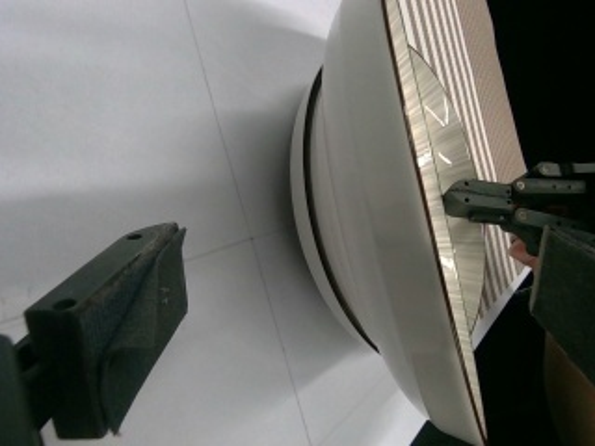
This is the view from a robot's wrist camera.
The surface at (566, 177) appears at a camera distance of 0.244 m.
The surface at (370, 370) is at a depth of 0.224 m.
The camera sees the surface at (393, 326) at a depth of 0.099 m.
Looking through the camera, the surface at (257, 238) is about 0.180 m away.
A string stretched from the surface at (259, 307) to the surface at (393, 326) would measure 0.087 m.
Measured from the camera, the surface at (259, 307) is 0.175 m away.
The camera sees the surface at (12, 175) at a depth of 0.118 m.
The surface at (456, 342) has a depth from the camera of 0.086 m.
